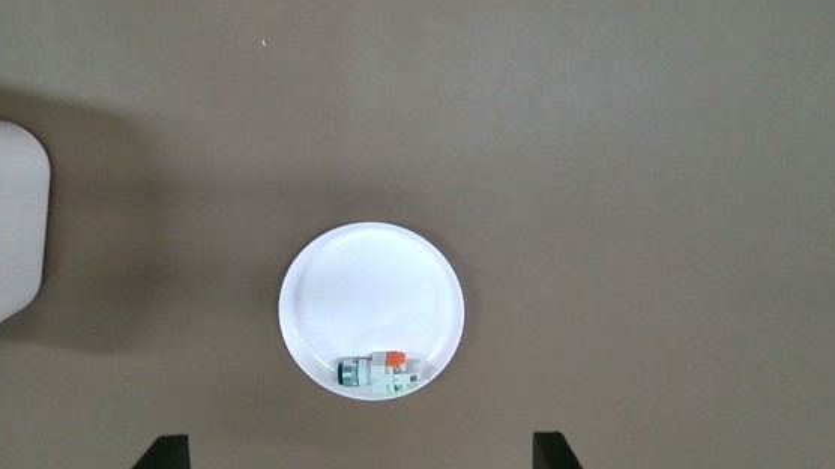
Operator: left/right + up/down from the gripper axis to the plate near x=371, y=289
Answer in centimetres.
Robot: left 1.4, down 4.7
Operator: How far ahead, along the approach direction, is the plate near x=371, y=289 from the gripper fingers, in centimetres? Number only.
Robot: 41.7
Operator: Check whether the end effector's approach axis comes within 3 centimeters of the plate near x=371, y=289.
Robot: no
